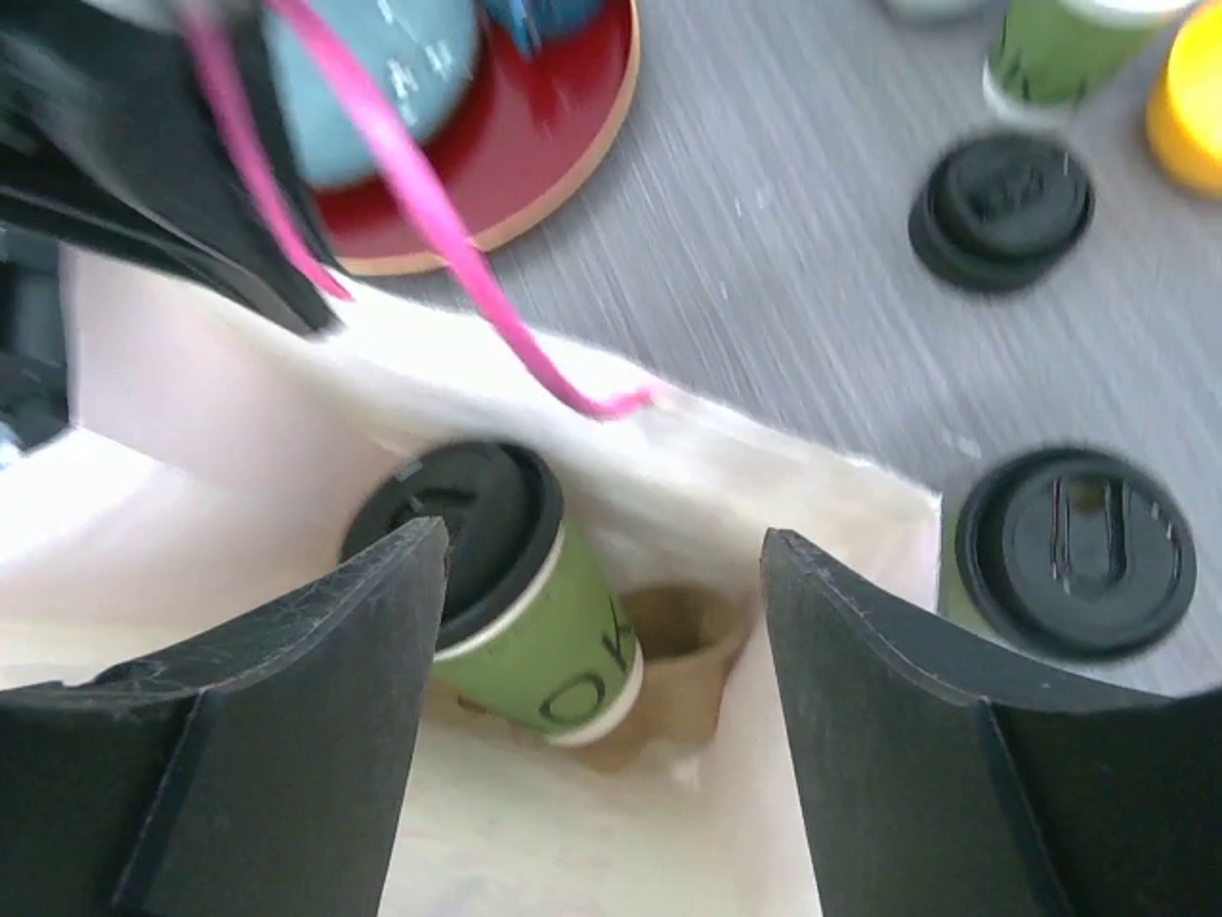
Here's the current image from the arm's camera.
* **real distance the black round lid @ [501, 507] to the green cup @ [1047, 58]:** 0.389m
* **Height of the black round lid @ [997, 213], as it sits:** 0.046m
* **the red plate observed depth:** 0.465m
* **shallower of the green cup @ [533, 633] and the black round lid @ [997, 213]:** The green cup
